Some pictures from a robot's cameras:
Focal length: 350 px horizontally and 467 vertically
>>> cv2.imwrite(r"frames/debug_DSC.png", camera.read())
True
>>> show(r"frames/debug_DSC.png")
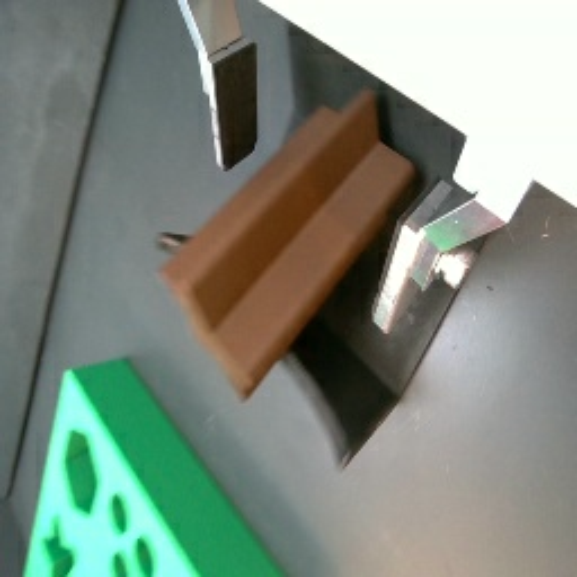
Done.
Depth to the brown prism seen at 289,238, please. That's 13.8 centimeters.
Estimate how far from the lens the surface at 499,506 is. Maybe 16.5 centimeters.
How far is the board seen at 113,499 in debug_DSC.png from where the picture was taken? Looks like 25.2 centimeters.
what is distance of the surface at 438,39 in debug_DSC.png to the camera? 6.6 centimeters or so.
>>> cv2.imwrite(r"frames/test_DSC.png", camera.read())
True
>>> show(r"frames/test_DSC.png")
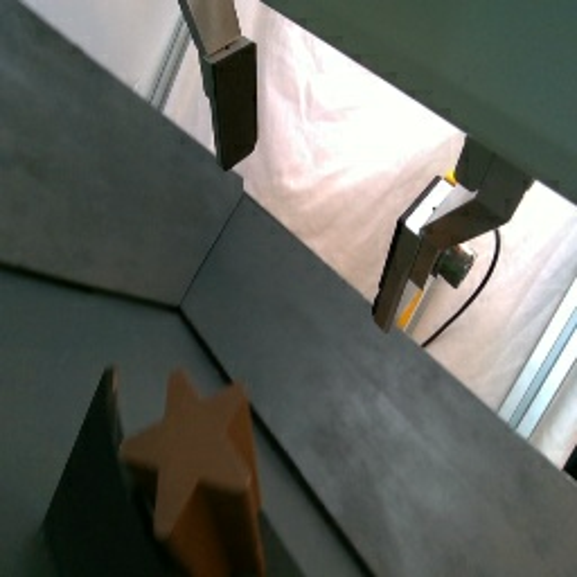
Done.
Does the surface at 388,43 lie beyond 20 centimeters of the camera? No.
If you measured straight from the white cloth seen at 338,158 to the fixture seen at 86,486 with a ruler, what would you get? I get 57.7 centimeters.
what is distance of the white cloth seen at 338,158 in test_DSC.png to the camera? Somewhere near 64.7 centimeters.
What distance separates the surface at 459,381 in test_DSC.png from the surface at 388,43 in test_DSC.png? They're about 40.6 centimeters apart.
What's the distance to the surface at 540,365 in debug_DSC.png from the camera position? Somewhere near 15.5 centimeters.
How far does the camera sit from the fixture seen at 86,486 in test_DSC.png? Around 16.8 centimeters.
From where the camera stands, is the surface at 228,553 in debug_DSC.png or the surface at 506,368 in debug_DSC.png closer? Closer: the surface at 506,368 in debug_DSC.png
